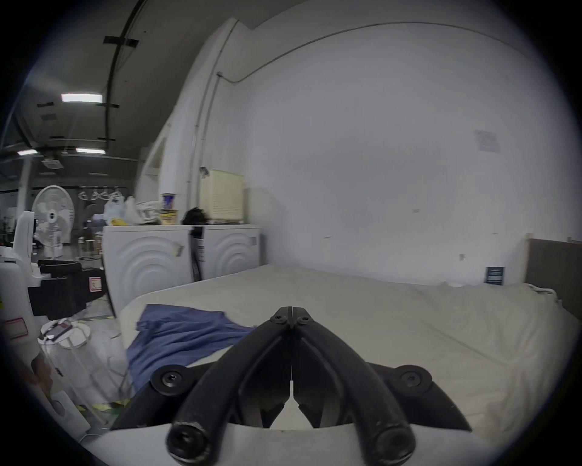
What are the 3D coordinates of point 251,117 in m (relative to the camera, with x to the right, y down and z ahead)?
(-0.484, -1.415, 1.774)

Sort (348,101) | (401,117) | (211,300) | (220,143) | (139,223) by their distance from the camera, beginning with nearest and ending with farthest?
1. (211,300)
2. (139,223)
3. (401,117)
4. (348,101)
5. (220,143)

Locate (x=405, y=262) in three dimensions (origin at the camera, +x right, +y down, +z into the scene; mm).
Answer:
(740, 189, 947)

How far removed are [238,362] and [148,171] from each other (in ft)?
17.357

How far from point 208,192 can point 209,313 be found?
1.143 meters

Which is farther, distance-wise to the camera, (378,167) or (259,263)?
(259,263)

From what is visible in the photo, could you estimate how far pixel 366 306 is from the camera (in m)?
0.627

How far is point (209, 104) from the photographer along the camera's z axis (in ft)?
5.799

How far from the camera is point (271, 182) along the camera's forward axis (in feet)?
5.252

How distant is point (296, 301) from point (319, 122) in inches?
54.35

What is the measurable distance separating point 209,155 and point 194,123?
48.3cm

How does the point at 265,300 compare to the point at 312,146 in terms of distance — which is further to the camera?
the point at 312,146

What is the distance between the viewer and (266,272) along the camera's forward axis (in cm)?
114.7

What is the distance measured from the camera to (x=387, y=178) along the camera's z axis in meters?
1.001

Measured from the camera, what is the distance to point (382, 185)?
1.028 m

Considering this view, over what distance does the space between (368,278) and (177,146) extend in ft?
7.736

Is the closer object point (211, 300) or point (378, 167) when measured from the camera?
point (211, 300)

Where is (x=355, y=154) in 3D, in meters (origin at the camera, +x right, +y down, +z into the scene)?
(0.472, -0.572, 1.123)

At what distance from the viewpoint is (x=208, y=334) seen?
15.91 inches

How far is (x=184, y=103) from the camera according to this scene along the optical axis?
168.2 cm

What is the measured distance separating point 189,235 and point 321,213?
96.2cm

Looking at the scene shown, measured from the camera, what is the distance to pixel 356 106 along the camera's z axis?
106.4 centimetres

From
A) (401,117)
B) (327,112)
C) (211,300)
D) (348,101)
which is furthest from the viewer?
(327,112)
